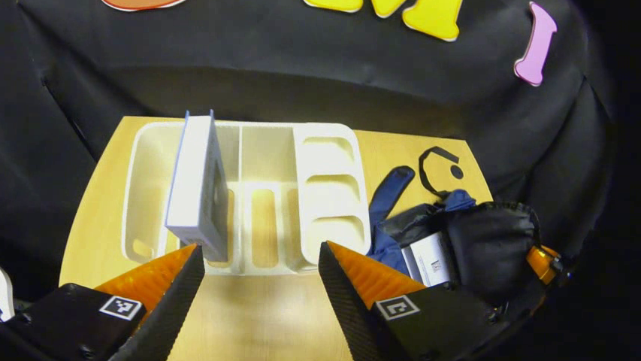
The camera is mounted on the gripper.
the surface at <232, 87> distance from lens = 45 centimeters
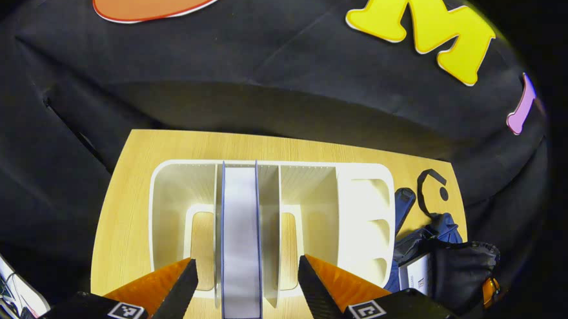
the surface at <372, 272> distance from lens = 24 centimeters
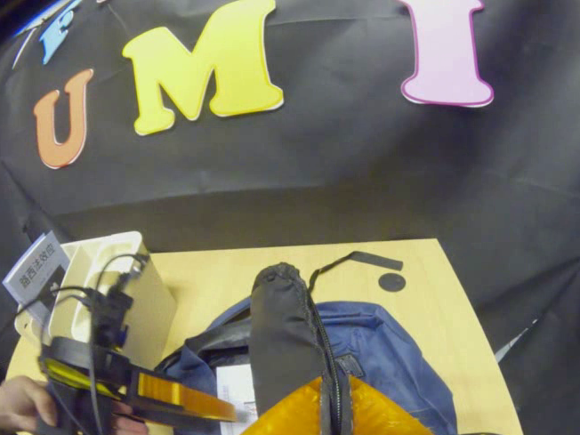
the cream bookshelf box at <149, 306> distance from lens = 48 centimeters
